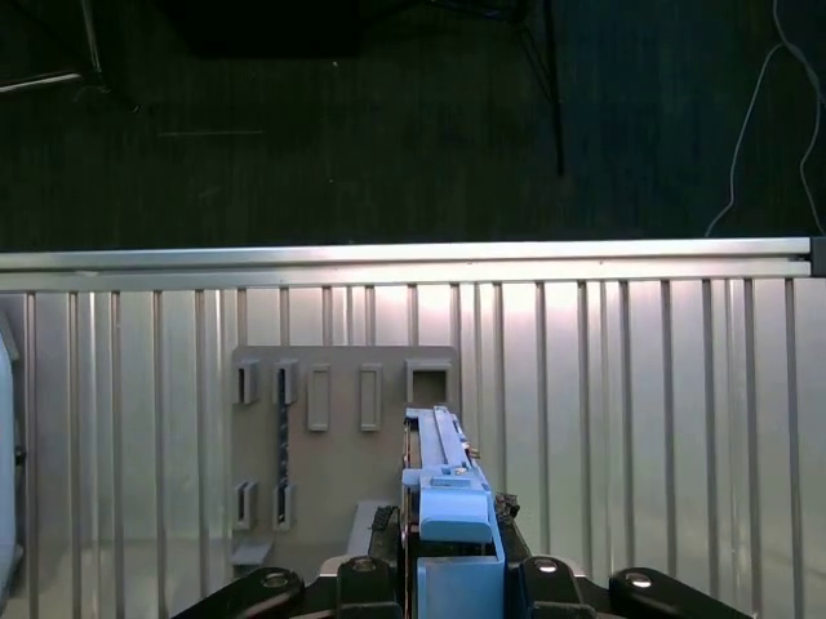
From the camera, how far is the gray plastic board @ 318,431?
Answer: I'd say 46.2 centimetres.
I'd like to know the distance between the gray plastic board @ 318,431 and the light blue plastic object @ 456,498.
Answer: My estimate is 34.2 centimetres.
